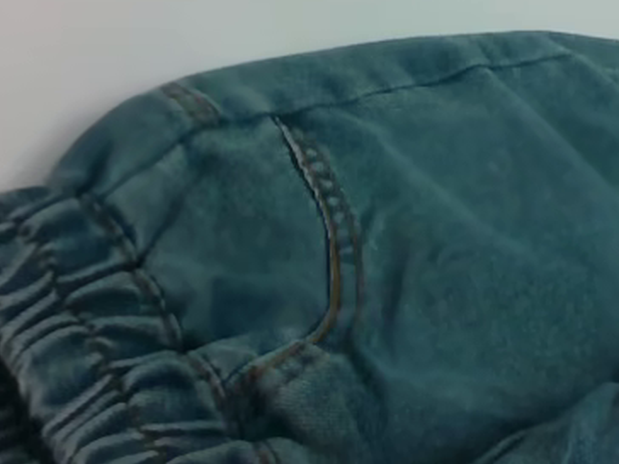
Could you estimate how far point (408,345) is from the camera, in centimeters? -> 28.7 cm.
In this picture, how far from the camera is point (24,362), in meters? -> 0.224 m.
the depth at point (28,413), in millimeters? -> 227 mm.
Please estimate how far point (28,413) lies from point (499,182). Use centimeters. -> 18.2 cm.
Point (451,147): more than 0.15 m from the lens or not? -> Yes.
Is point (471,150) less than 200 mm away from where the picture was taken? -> No.
